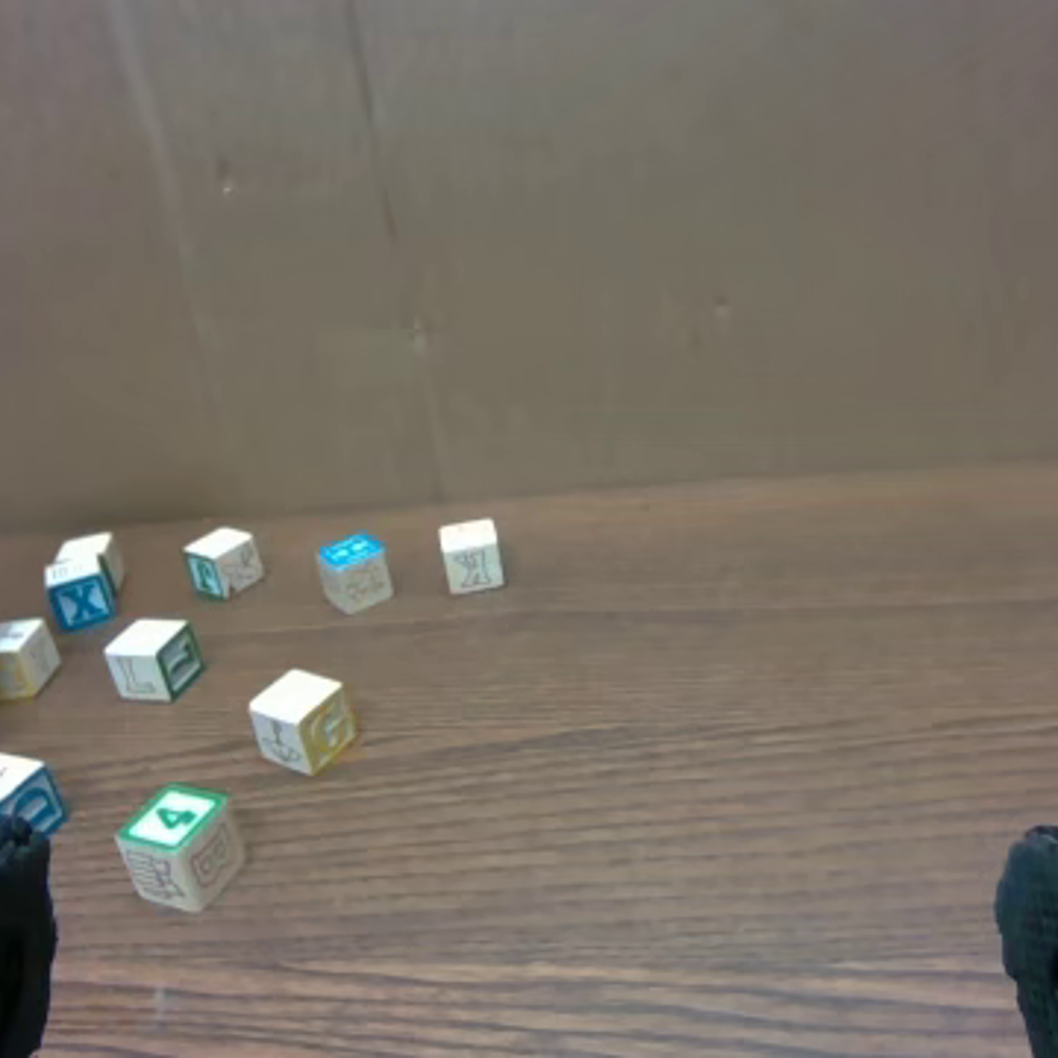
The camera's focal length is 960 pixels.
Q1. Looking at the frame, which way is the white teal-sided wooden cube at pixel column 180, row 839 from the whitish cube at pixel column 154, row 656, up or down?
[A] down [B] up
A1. A

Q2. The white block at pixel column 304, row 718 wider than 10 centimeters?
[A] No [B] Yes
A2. A

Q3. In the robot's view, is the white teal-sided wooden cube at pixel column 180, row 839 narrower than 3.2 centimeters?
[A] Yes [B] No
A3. B

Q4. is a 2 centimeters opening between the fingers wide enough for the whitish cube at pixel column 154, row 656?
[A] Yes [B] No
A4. B

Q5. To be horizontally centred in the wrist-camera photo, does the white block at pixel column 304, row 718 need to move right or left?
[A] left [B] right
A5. B

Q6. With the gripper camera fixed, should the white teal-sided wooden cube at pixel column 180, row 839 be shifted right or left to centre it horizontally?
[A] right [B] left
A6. A

